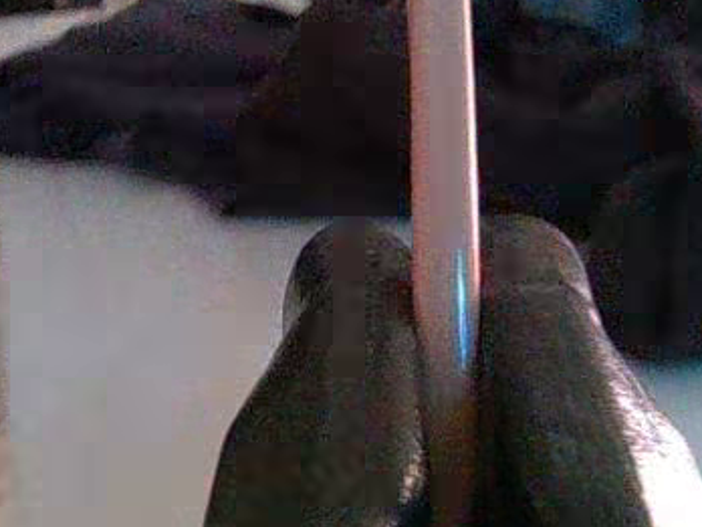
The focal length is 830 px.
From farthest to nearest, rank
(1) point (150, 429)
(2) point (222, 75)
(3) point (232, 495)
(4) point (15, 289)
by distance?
(2) point (222, 75), (4) point (15, 289), (1) point (150, 429), (3) point (232, 495)

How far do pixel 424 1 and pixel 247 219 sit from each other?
0.269 meters

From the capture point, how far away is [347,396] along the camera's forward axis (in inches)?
2.44

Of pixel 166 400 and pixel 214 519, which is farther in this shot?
pixel 166 400

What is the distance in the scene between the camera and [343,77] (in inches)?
13.00

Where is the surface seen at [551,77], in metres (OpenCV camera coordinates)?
(0.076, -0.071, 0.308)

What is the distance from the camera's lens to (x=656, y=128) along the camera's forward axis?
26.8 centimetres

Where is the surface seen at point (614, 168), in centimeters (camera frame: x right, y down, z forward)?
(9.1, -3.3, 28.1)

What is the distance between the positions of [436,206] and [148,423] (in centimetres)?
18.2

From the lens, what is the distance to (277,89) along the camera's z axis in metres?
0.342

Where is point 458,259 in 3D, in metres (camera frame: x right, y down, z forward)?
(0.010, 0.000, 0.073)

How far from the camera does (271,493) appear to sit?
59 mm

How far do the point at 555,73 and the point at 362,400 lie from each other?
0.271m

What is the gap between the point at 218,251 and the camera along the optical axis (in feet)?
1.057

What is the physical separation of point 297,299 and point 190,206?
11.02 inches

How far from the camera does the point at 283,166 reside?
0.340 meters

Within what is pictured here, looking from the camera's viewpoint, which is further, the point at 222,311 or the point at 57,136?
the point at 57,136

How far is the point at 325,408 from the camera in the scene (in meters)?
0.062

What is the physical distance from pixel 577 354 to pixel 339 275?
0.074 feet

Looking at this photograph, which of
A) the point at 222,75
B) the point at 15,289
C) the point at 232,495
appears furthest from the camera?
the point at 222,75

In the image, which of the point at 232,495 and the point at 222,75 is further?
the point at 222,75

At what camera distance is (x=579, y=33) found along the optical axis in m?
0.324

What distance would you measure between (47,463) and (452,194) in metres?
0.185
